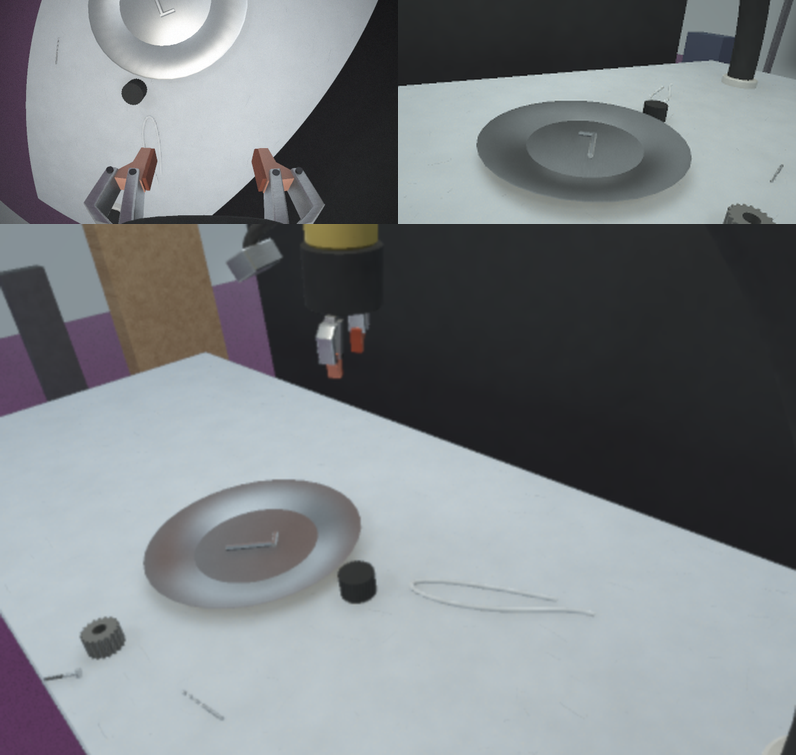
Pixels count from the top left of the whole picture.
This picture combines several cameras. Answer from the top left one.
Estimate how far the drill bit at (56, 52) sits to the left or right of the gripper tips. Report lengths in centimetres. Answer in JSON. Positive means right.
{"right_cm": -30}

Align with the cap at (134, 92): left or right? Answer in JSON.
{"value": "left"}

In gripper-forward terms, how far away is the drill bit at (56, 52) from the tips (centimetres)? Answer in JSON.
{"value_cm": 21}

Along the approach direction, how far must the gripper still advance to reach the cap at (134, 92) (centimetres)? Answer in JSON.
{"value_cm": 19}

